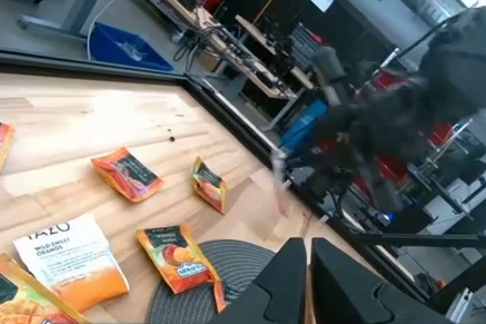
Question: How far are the gripper fingertips from the orange sachet at pixel <129, 177>?
Answer: 0.345 m

